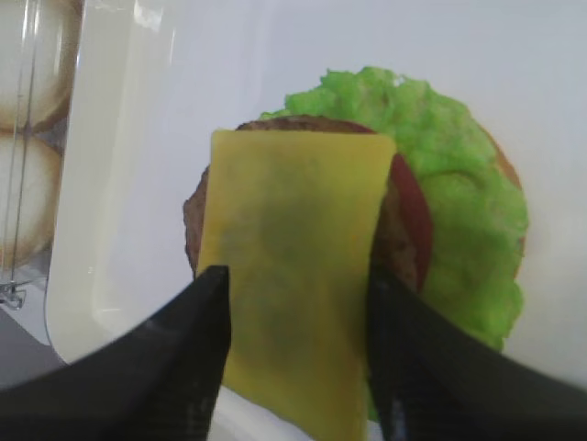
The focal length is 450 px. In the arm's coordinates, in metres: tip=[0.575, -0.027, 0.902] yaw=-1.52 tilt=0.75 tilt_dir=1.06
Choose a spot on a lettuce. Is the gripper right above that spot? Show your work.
Lettuce: at (450, 220)
Spot straight below the gripper: (304, 295)
Gap right in the picture ≈ 0.028 m
Gap up in the picture ≈ 0.022 m
Picture right, in the arm's axes = (cos(yaw), sin(yaw)) = (cos(-1.52), sin(-1.52)) = (0.051, -0.999)
Picture up, in the arm's axes = (-sin(yaw), cos(yaw)) = (0.999, 0.051)
Move = gap right × picture right + gap up × picture up = 0.028 × (0.051, -0.999) + 0.022 × (0.999, 0.051) = (0.023, -0.027) m
New position = tip + move = (0.575, -0.027) + (0.023, -0.027) = (0.598, -0.054) m
Distance to move = √(0.023² + (-0.027)²) = 0.035 m
Lined up (within 0.02 m)? 0.035 ≥ 0.02, so no
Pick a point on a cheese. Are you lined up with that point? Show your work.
Cheese: at (288, 276)
Spot straight below the gripper: (304, 295)
Gap right in the picture ≈ -0.006 m
Gap up in the picture ≈ 0.005 m
Picture right, in the arm's axes = (cos(yaw), sin(yaw)) = (cos(-1.52), sin(-1.52)) = (0.051, -0.999)
Picture up, in the arm's axes = (-sin(yaw), cos(yaw)) = (0.999, 0.051)
Move = gap right × picture right + gap up × picture up = -0.006 × (0.051, -0.999) + 0.005 × (0.999, 0.051) = (0.005, 0.006) m
New position = tip + move = (0.575, -0.027) + (0.005, 0.006) = (0.580, -0.021) m
Distance to move = √(0.005² + 0.006²) = 0.008 m
Lined up (within 0.02 m)? 0.008 < 0.02, so yes
